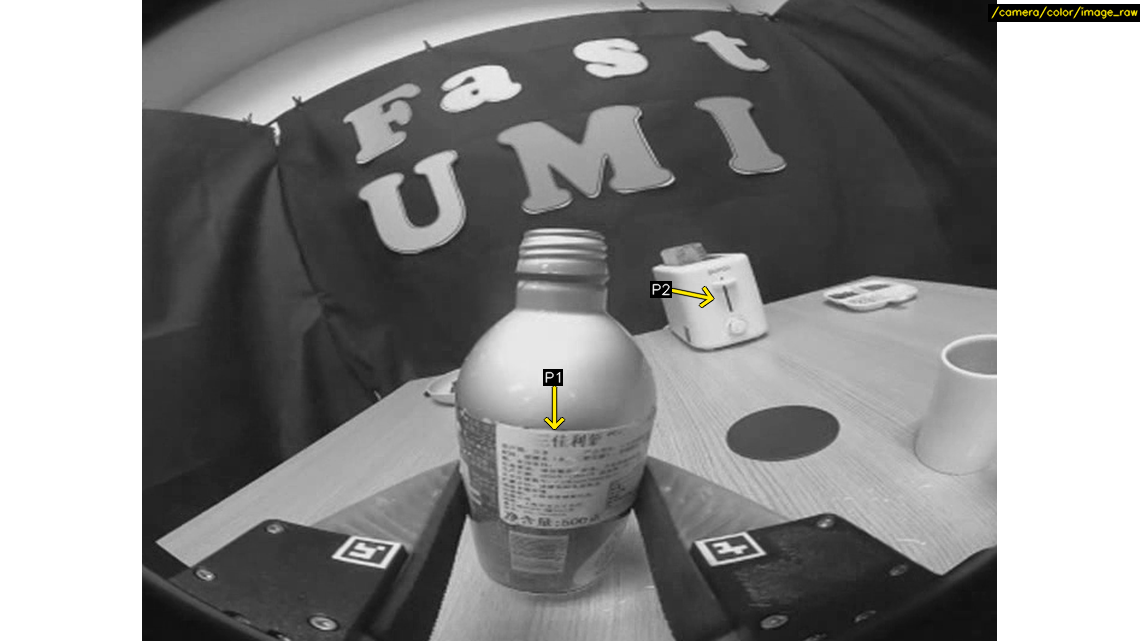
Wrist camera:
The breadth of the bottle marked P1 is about 0.060 m.
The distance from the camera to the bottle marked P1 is 0.103 m.
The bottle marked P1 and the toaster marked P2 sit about 0.565 m from each other.
